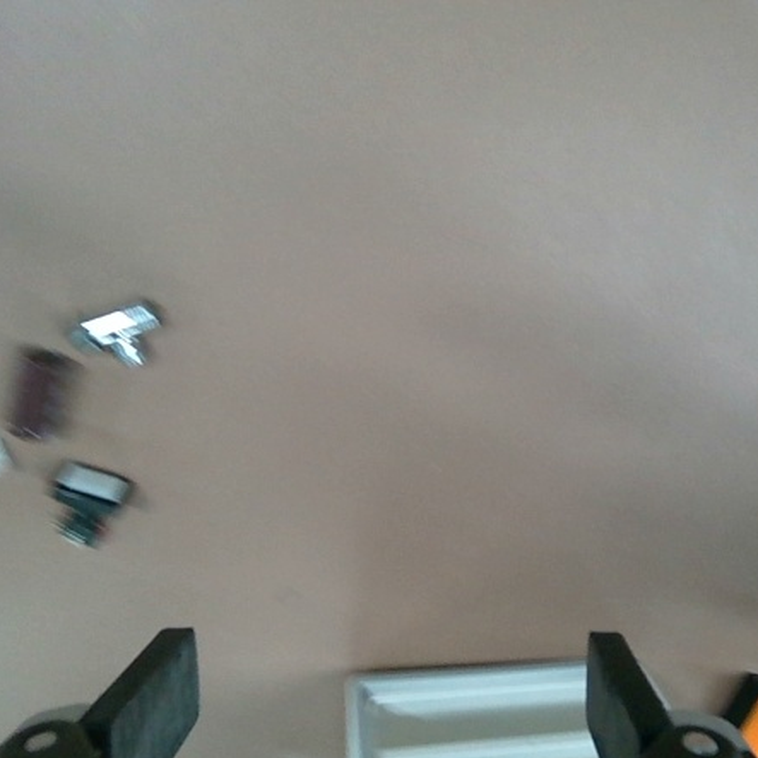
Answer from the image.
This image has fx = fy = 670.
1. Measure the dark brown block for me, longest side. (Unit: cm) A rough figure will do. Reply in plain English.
The physical length of the dark brown block comes to roughly 7 cm.
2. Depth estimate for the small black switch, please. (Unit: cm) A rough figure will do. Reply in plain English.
Relative to the camera, the small black switch sits at a depth of 49 cm.
